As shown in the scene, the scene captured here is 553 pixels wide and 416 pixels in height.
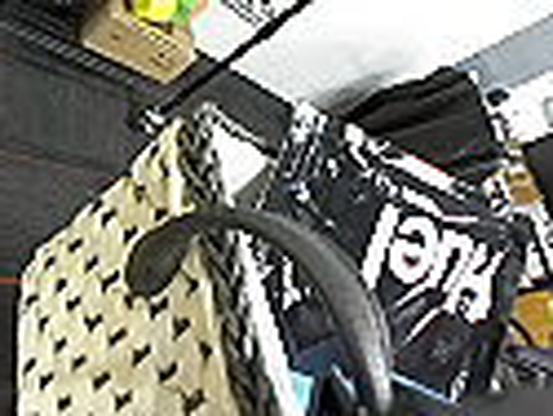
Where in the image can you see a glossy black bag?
[404,254]

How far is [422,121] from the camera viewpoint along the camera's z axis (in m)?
1.696

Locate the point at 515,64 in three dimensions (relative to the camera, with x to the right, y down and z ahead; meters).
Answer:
(1.245, -0.750, 2.087)

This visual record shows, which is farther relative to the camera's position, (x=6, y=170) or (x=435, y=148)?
(x=435, y=148)

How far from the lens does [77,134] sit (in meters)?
1.192

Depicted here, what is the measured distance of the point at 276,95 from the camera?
201.9 centimetres

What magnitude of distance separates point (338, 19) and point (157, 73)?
0.802m

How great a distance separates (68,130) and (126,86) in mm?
317

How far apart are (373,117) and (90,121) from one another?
118.6 centimetres

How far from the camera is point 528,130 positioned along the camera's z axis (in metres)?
2.667

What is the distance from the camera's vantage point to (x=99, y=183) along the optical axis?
1.193 metres

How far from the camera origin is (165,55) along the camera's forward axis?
1126 millimetres

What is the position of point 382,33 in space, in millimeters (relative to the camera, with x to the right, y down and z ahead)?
(446, -734, 1685)

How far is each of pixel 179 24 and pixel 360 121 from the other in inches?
38.94

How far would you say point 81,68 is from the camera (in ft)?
4.202

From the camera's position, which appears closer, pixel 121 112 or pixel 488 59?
pixel 121 112

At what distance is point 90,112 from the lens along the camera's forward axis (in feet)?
4.124

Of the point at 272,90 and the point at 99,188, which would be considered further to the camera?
the point at 272,90
